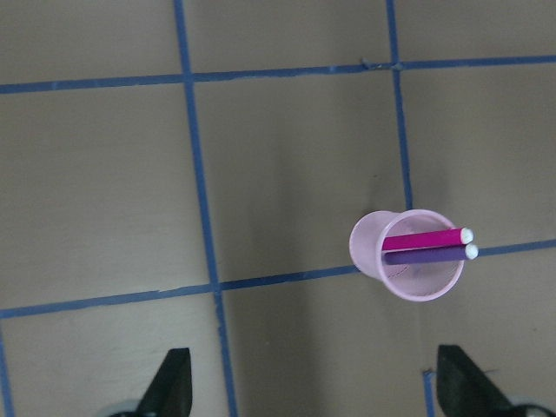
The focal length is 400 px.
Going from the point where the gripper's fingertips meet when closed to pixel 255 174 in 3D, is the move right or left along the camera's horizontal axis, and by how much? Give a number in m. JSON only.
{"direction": "left", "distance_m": 0.041}

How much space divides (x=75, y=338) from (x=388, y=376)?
367 millimetres

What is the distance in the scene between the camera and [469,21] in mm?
498

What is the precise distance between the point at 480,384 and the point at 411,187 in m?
0.397

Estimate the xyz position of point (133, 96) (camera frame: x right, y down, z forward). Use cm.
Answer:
(-16.3, -12.6, 44.7)

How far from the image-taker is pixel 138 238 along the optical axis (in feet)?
1.478

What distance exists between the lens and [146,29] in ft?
1.469

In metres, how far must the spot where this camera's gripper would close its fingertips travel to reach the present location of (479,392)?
0.064

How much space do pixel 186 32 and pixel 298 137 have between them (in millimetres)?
172

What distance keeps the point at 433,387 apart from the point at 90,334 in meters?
0.412

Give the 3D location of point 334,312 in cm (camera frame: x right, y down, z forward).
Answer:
(6.5, 12.2, 48.2)

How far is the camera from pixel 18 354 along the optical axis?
437mm

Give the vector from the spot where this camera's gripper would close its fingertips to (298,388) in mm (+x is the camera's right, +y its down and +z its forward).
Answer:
(9, 155, 318)

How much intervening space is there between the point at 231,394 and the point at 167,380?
1.259ft

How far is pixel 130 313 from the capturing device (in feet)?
1.479

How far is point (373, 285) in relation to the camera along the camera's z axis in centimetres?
48.8

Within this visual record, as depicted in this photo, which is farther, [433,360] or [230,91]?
[433,360]

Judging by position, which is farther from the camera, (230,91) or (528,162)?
(528,162)

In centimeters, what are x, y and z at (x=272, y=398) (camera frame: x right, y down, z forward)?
(-0.9, 22.2, 47.4)

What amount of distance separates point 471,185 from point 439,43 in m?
0.180

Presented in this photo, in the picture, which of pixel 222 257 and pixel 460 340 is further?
pixel 460 340

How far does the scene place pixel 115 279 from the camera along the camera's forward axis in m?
0.448

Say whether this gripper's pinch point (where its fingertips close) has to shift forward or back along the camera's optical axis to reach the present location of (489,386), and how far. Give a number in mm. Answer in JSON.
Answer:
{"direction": "back", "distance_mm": 46}

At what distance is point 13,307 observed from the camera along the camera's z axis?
0.435 meters

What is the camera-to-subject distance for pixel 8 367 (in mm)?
436
